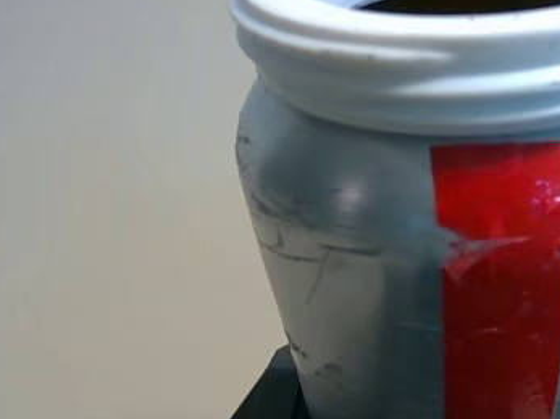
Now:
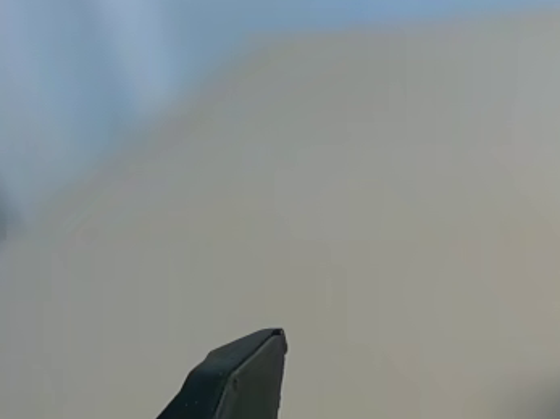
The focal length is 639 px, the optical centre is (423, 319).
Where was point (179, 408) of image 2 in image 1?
on the gripper
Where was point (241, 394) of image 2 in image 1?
on the gripper
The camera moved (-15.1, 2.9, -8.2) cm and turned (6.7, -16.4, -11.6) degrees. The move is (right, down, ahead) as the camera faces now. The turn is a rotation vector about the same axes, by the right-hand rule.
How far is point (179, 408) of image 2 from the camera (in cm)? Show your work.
Same point in image 1: it moves with the camera, so can't triangulate
Estimated depth ≈ 9.3 cm
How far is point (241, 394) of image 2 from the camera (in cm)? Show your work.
Same point in image 1: it moves with the camera, so can't triangulate
Estimated depth ≈ 10.1 cm
